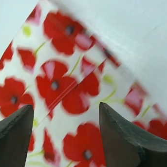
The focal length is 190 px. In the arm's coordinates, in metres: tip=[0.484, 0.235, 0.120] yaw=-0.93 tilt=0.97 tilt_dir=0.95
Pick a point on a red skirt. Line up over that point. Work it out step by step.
Red skirt: at (62, 82)
Going straight down, the gripper lands at: (97, 101)
Error right in the image: about -0.045 m
Error up in the image: about 0.023 m
Image right, in the arm's axes = (cos(yaw), sin(yaw)) = (cos(-0.93), sin(-0.93)) = (0.598, -0.802)
Image up, in the arm's axes = (-sin(yaw), cos(yaw)) = (0.802, 0.598)
Move = error right * image right + error up * image up = -0.045 * (0.598, -0.802) + 0.023 * (0.802, 0.598) = (-0.008, 0.050) m
Goal = tip + move = (0.484, 0.235) + (-0.008, 0.050) = (0.476, 0.285) m
Distance to move = sqrt((-0.008)^2 + 0.050^2) = 0.051 m
Lined up before moving (within 0.02 m)? 0.051 >= 0.02, so no
